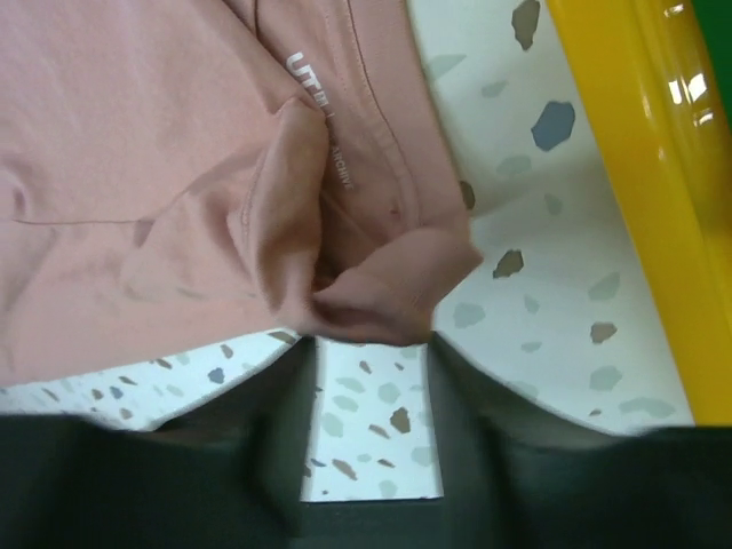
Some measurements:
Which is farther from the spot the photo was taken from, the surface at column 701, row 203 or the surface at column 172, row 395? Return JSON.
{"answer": "surface at column 172, row 395"}
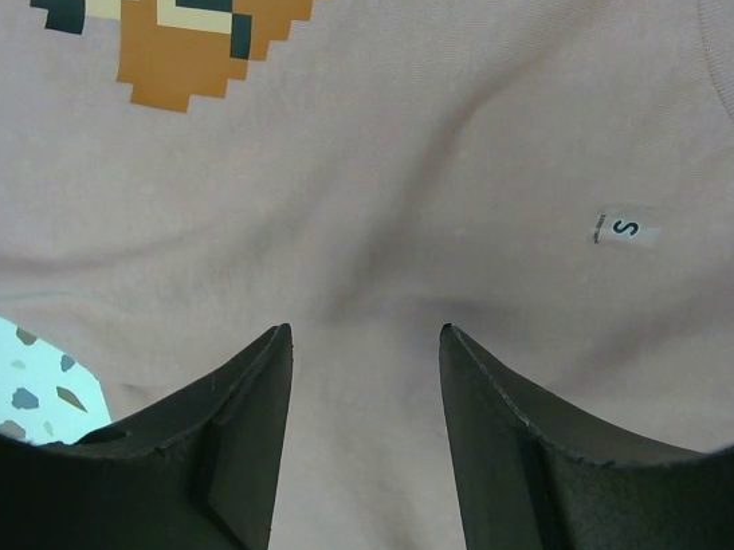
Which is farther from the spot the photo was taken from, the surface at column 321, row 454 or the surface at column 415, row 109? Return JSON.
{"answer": "surface at column 321, row 454"}
